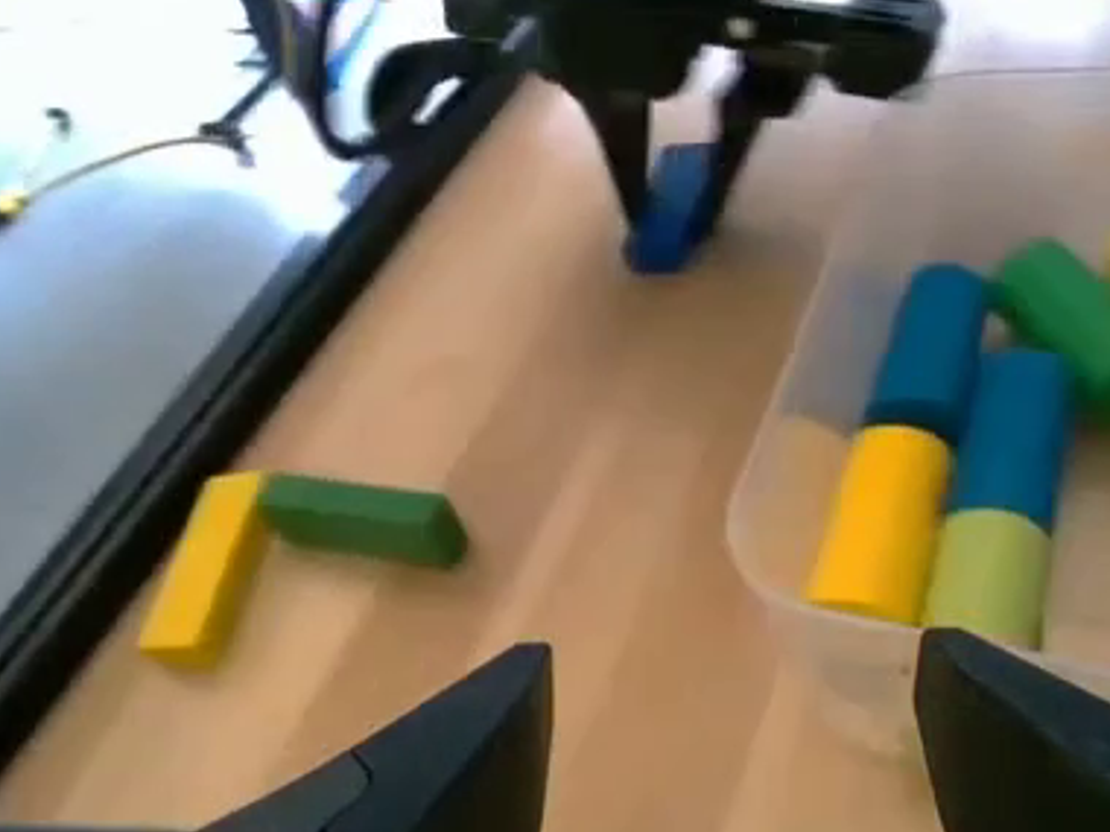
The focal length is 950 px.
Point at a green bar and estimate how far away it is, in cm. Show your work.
Pixel: (366, 518)
Edges: (357, 557), (367, 485)
Apparent span = √((367 - 357)² + (557 - 485)²) = 73 px
Real span ≈ 2.7 cm
Depth = focal length · real span / apparent span = 950 · 2.7 / 73 = 35.1 cm
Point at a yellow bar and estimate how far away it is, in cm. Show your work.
Pixel: (200, 564)
Edges: (170, 660), (256, 472)
Apparent span = √((256 - 170)² + (660 - 472)²) = 207 px
Real span ≈ 7.7 cm
Depth = focal length · real span / apparent span = 950 · 7.7 / 207 = 35.3 cm
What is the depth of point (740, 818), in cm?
25.0
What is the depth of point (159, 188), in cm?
257.6
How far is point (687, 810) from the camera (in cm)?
25.5
